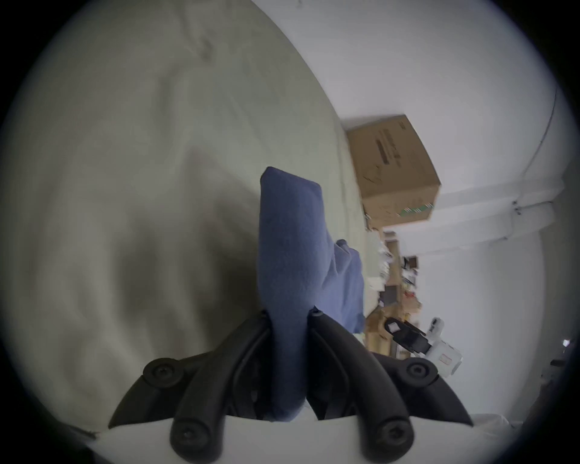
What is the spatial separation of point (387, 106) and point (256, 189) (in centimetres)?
125.4

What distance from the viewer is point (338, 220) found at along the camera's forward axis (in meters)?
0.408

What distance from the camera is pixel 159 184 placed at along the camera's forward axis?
87mm

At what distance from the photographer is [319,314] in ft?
0.282

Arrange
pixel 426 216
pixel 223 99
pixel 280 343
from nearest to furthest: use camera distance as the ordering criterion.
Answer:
pixel 280 343, pixel 223 99, pixel 426 216

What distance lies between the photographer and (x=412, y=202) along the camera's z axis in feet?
2.882

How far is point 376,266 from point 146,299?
0.883 m

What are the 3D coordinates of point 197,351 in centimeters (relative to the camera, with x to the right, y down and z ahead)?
(-6.4, 8.2, 8.8)

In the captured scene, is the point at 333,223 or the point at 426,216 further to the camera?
the point at 426,216

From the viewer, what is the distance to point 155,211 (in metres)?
0.084

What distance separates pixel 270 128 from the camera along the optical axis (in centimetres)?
21.0

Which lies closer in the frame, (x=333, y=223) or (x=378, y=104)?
(x=333, y=223)

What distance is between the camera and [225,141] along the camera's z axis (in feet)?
0.458

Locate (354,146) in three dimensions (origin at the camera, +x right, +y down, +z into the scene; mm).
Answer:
(442, -593, 1032)

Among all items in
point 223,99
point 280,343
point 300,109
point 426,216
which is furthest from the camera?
point 426,216

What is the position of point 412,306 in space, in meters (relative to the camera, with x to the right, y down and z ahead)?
(1.929, 1.169, 2.106)

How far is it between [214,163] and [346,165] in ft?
2.196

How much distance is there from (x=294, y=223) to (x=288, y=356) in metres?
0.072

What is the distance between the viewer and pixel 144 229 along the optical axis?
77 millimetres

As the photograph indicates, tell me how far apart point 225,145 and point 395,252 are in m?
2.051

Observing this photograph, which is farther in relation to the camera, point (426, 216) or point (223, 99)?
point (426, 216)

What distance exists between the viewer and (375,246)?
84.1 centimetres

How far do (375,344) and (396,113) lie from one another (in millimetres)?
1884
